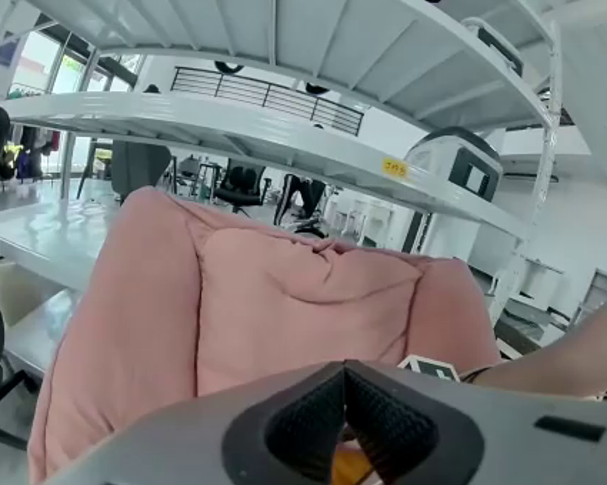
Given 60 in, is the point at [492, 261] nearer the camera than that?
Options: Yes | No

No

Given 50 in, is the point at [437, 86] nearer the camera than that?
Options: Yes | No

Yes

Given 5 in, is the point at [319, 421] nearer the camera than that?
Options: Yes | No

Yes

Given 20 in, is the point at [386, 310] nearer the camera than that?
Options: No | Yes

Yes

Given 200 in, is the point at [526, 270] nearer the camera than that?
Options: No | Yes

Yes

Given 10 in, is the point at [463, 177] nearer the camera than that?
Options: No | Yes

No

